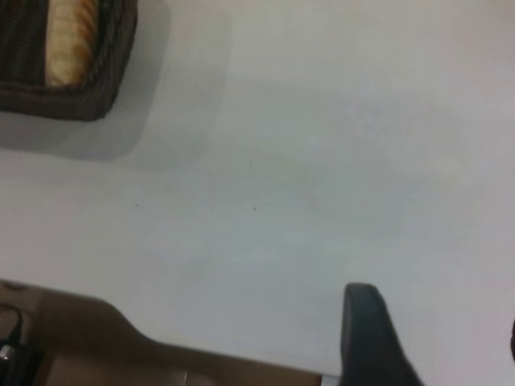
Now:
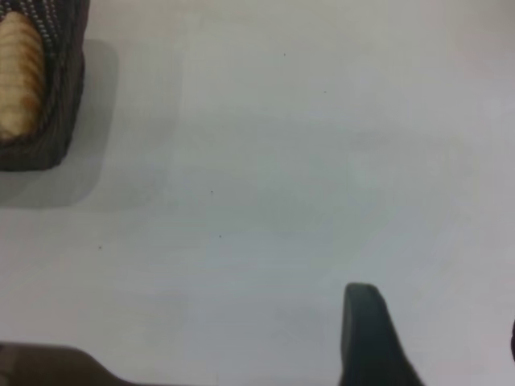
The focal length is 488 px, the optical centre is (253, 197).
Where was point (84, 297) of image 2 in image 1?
[116, 251]
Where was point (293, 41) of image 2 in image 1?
[352, 14]
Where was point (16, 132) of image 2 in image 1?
[65, 80]
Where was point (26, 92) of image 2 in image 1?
[79, 41]
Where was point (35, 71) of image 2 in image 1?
[89, 20]
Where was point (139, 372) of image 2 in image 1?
[162, 330]
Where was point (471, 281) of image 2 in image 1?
[506, 285]
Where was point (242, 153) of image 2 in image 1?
[286, 126]
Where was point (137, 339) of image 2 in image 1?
[162, 298]
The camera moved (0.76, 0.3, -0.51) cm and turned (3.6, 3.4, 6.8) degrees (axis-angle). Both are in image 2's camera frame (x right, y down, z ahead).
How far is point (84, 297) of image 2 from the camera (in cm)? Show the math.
Match in image 1: (116, 251)
Lens distortion: small
Without the rotation = (116, 251) rotated by (-3.6, -3.4, -6.8) degrees = (92, 302)
Shift in x = 92 - 84 = 8 px, too small to triangulate
Depth: about 41.3 cm
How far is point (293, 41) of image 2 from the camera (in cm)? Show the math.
Match in image 1: (352, 14)
Lens distortion: small
Without the rotation = (352, 14) rotated by (-3.6, -3.4, -6.8) degrees = (301, 41)
Shift in x = 301 - 293 = 8 px, too small to triangulate
Depth: about 54.0 cm
